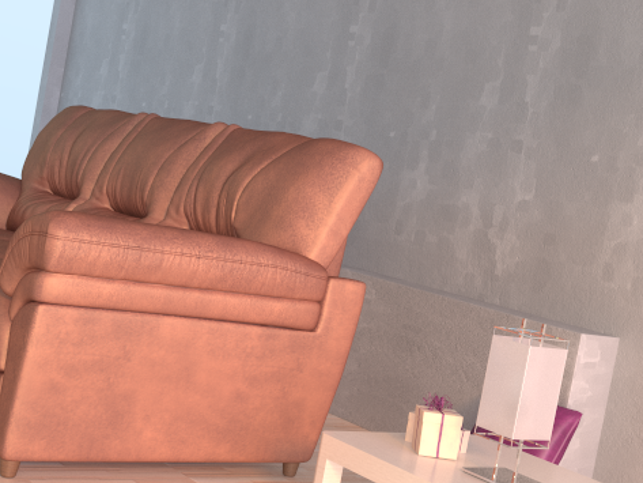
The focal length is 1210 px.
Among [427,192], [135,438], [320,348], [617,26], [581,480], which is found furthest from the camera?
[427,192]

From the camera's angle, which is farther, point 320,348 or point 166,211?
point 166,211

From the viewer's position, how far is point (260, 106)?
17.8ft

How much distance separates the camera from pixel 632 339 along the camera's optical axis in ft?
11.8

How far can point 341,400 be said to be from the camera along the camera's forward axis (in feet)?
14.5

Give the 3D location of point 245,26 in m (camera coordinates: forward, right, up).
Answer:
(5.63, -0.35, 0.99)

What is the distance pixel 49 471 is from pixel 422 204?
1.90 meters

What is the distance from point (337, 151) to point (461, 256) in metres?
1.04

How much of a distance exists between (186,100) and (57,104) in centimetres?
154

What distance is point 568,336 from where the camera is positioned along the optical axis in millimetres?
3565

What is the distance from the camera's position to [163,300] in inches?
117

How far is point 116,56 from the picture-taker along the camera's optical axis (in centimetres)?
669

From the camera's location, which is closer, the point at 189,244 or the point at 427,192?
the point at 189,244

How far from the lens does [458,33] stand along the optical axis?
441 cm

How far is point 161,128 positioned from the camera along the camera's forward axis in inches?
163

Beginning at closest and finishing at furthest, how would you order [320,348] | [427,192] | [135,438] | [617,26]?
[135,438], [320,348], [617,26], [427,192]

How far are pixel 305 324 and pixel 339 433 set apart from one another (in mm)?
409

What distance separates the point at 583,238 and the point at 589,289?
165mm

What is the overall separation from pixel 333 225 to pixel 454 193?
3.71ft

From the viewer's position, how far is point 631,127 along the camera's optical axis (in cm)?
369

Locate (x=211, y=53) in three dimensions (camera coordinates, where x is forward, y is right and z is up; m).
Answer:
(5.85, -0.52, 0.90)

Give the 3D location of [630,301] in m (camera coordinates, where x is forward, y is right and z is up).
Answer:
(3.61, 0.94, -0.18)

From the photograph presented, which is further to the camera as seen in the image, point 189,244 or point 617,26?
point 617,26
